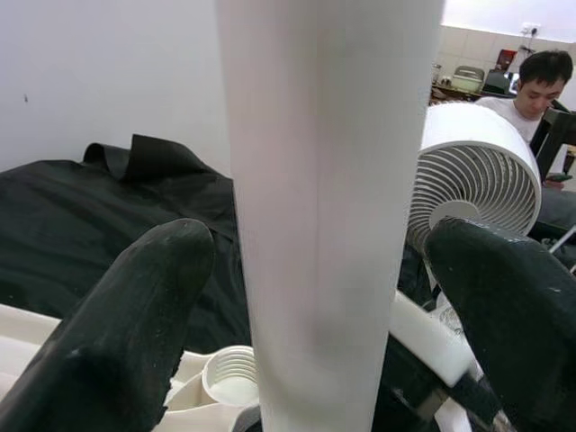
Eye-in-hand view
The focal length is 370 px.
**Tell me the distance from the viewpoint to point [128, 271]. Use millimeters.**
About 68mm.

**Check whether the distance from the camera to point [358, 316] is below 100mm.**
Yes.

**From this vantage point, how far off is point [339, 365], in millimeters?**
About 85mm.

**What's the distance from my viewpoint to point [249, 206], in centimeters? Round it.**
About 7cm.

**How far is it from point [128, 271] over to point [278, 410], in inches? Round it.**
About 2in.

